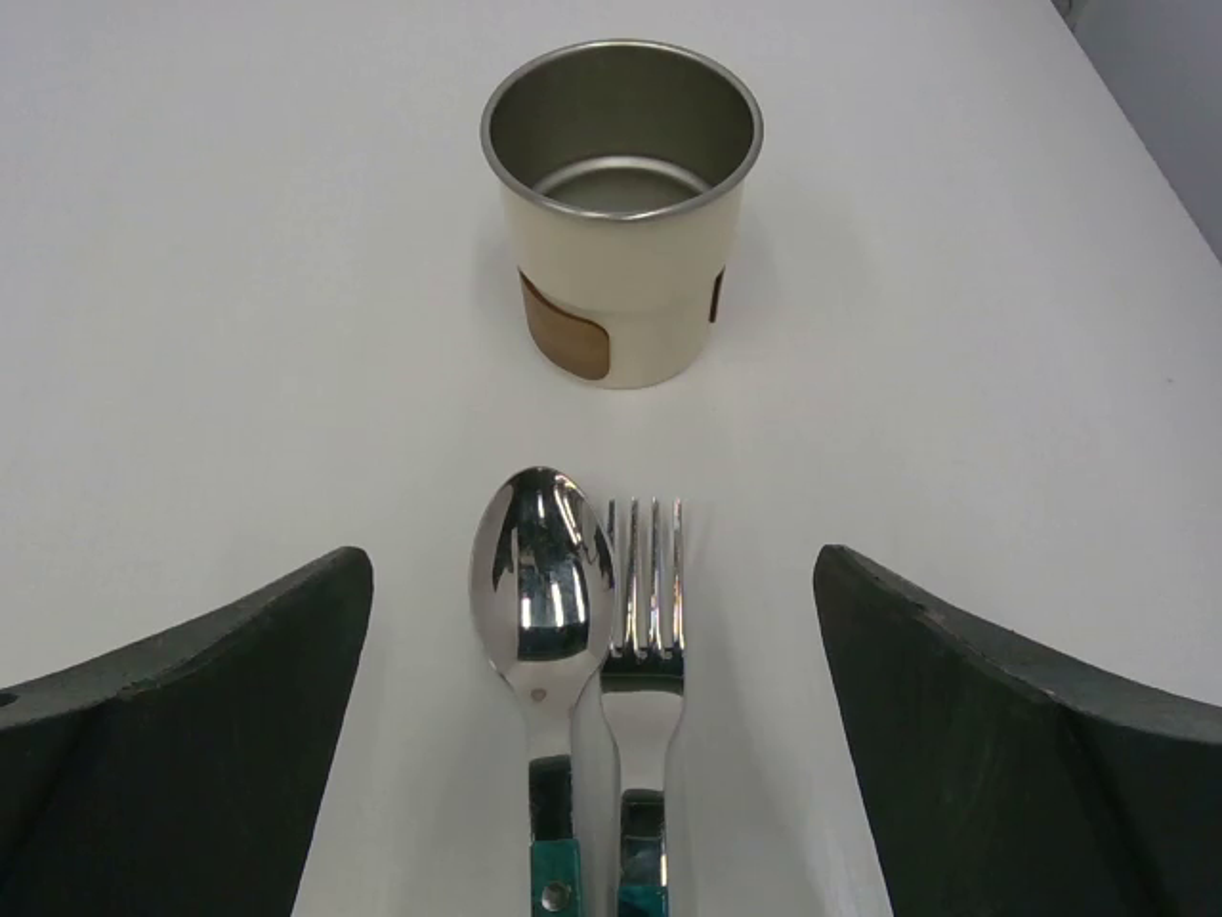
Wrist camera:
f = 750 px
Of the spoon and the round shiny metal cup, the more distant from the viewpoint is the round shiny metal cup.
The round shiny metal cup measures 0.068 m across.
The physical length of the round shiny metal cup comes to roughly 0.104 m.
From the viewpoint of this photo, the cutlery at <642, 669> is 0.212 m away.
